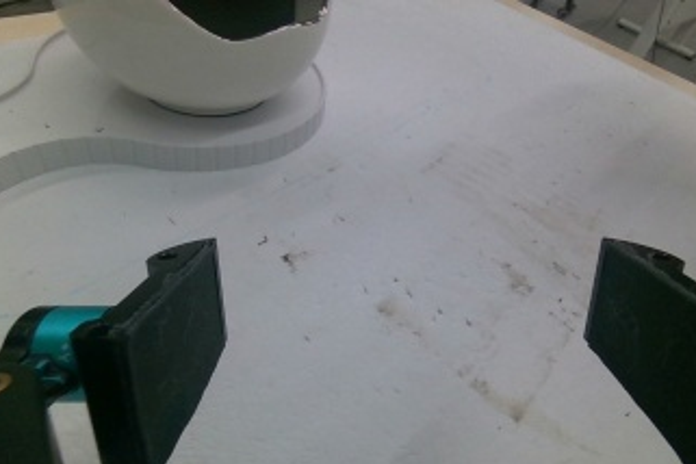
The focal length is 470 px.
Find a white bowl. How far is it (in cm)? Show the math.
Location: (202, 72)
Edge pixels: (89, 57), (313, 57)
Apparent size = 313 − 89 = 224 px
Physical size ≈ 11.0 cm
Depth = focal length × physical size / apparent size = 470 × 11.0 / 224 = 23.1 cm
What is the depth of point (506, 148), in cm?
33.4
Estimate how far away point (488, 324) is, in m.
0.220
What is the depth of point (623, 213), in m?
0.308
